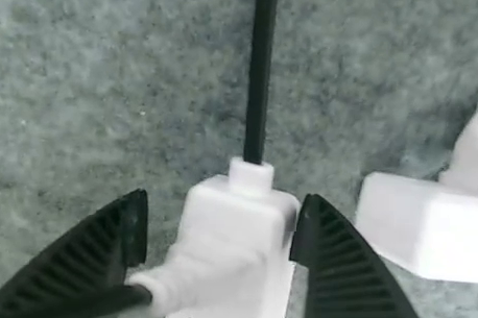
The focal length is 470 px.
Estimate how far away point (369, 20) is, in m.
0.129
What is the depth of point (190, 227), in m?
0.120
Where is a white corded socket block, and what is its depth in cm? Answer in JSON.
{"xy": [447, 230], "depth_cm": 11.3}
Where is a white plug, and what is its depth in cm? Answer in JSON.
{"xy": [234, 206], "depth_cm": 11.7}
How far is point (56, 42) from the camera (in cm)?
12.5
